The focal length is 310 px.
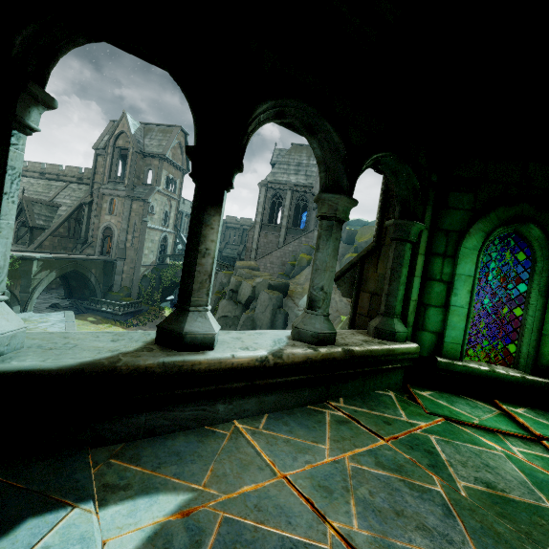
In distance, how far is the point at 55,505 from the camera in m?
1.53

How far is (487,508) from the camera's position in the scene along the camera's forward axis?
2.12 metres

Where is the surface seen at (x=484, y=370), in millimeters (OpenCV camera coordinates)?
(2596, 1183, 3888)

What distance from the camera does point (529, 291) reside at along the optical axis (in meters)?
4.08

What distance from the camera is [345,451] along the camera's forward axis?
8.06ft

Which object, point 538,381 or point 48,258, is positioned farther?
point 48,258

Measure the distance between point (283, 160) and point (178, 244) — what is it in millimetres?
19647

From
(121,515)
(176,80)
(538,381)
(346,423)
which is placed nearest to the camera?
(121,515)

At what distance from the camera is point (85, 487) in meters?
1.66

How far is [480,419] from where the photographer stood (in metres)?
3.45

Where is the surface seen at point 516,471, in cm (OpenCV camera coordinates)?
(200, 162, 263)

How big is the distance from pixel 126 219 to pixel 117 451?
3719 centimetres

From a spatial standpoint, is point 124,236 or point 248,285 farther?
point 124,236

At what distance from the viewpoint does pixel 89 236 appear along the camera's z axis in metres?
35.3

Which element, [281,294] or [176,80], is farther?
[281,294]

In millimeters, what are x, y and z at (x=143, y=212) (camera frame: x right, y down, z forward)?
(-14979, -7112, 34536)

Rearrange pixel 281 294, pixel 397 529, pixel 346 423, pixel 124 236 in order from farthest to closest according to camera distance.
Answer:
1. pixel 124 236
2. pixel 281 294
3. pixel 346 423
4. pixel 397 529

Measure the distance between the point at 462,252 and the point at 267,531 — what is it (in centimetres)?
383

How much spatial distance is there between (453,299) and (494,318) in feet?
29.7

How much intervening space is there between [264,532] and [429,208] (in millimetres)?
3916

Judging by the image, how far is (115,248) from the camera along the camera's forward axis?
3514cm

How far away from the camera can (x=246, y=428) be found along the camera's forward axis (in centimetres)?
254

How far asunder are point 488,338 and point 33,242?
1624 inches
